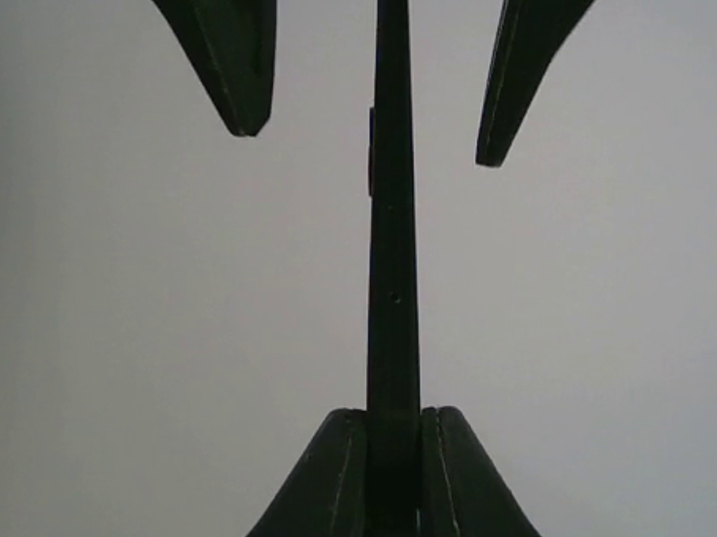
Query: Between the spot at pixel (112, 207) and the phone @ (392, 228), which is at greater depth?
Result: The spot at pixel (112, 207) is deeper.
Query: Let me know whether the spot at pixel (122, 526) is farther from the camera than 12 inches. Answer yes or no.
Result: Yes.
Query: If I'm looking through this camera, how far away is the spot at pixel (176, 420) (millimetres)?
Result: Roughly 559 millimetres from the viewpoint.
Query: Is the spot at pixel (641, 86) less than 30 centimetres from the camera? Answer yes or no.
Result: No.
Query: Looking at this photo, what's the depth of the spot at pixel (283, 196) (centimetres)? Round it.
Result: Roughly 54 centimetres.
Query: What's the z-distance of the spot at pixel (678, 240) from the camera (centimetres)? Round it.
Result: Somewhere near 54 centimetres.
